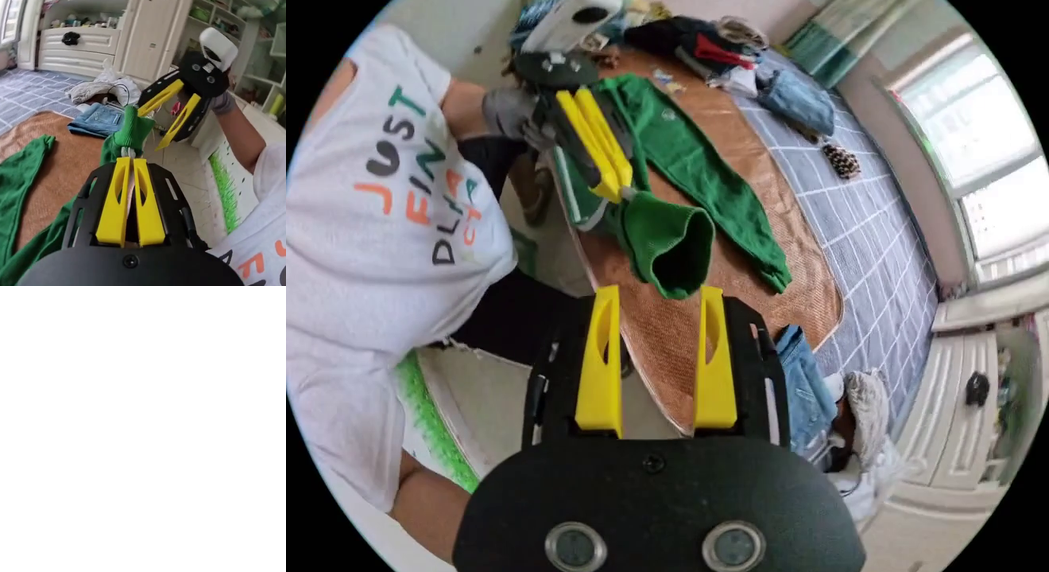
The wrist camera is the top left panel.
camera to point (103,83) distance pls 161.9 cm
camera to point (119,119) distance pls 132.0 cm
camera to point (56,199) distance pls 53.3 cm
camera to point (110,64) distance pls 189.1 cm
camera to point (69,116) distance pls 116.8 cm
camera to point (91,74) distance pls 204.9 cm
